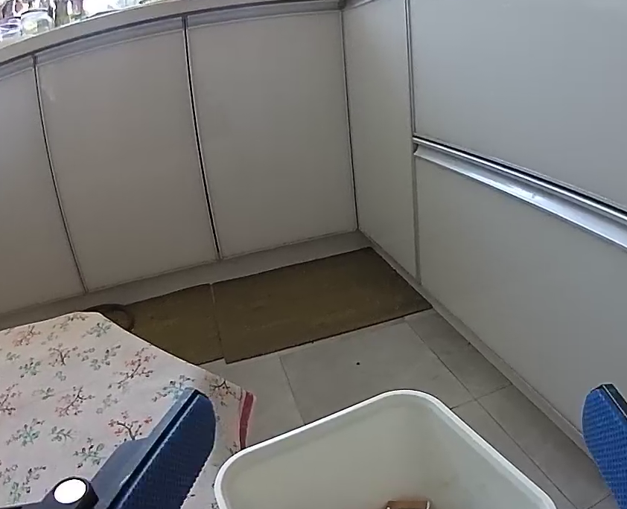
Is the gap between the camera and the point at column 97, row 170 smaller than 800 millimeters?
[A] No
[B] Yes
[A] No
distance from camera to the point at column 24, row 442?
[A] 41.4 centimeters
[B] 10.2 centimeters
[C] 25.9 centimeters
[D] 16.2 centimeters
[A] 41.4 centimeters
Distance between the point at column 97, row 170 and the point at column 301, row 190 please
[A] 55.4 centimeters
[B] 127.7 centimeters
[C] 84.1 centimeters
[A] 55.4 centimeters
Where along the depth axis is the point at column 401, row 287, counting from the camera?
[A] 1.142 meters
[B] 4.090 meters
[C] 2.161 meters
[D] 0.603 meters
[A] 1.142 meters
